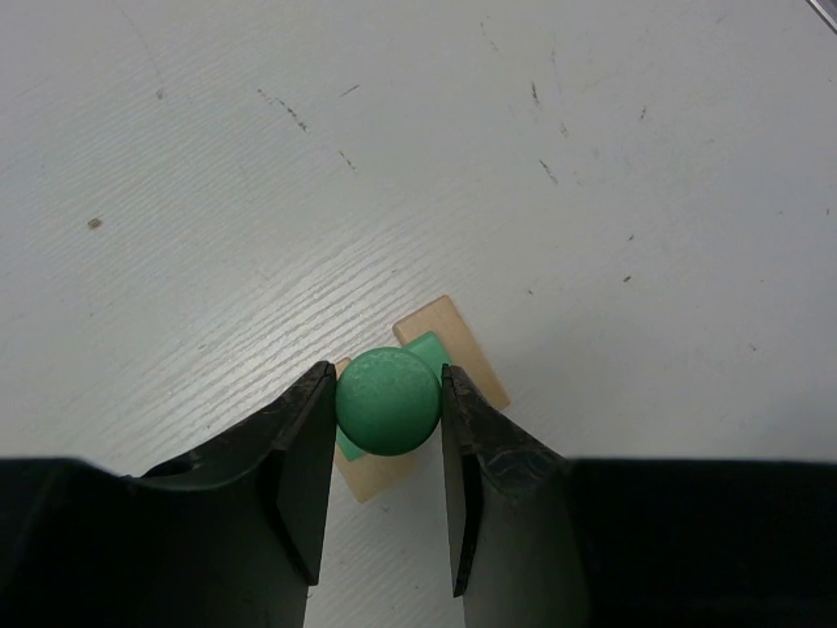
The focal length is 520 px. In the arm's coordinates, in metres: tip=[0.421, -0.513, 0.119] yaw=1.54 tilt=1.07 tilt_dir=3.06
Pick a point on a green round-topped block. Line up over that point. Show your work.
Green round-topped block: at (387, 402)
Spot straight below the gripper: (390, 376)
Gap right in the picture ~ -0.001 m
Gap up in the picture ~ -0.008 m
Picture right, in the arm's axes = (cos(yaw), sin(yaw)) = (cos(1.54), sin(1.54)) = (0.031, 1.000)
Picture up, in the arm's axes = (-sin(yaw), cos(yaw)) = (-1.000, 0.031)
Move = gap right * picture right + gap up * picture up = -0.001 * (0.031, 1.000) + (-0.008) * (-1.000, 0.031) = (0.008, -0.001) m
Target = tip + move = (0.421, -0.513) + (0.008, -0.001) = (0.429, -0.514) m
Length of the move = sqrt(0.008**2 + (-0.001)**2) = 0.008 m
Already lined up (within 0.02 m)? 0.008 < 0.02, so yes
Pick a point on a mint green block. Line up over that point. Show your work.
Mint green block: at (437, 353)
Spot straight below the gripper: (390, 376)
Gap right in the picture ~ 0.024 m
Gap up in the picture ~ 0.015 m
Picture right, in the arm's axes = (cos(yaw), sin(yaw)) = (cos(1.54), sin(1.54)) = (0.031, 1.000)
Picture up, in the arm's axes = (-sin(yaw), cos(yaw)) = (-1.000, 0.031)
Move = gap right * picture right + gap up * picture up = 0.024 * (0.031, 1.000) + 0.015 * (-1.000, 0.031) = (-0.014, 0.024) m
Target = tip + move = (0.421, -0.513) + (-0.014, 0.024) = (0.407, -0.489) m
Length of the move = sqrt((-0.014)**2 + 0.024**2) = 0.028 m
Already lined up (within 0.02 m)? 0.028 >= 0.02, so no
